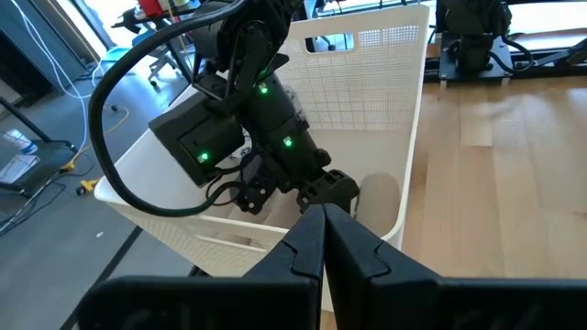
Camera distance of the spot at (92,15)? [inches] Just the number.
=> 160.6
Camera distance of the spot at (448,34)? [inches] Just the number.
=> 27.7
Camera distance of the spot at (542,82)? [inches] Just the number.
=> 21.3
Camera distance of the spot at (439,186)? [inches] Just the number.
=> 17.6
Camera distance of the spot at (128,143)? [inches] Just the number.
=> 102.3
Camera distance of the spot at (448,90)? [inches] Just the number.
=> 23.6
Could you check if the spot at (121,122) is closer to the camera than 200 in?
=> Yes.
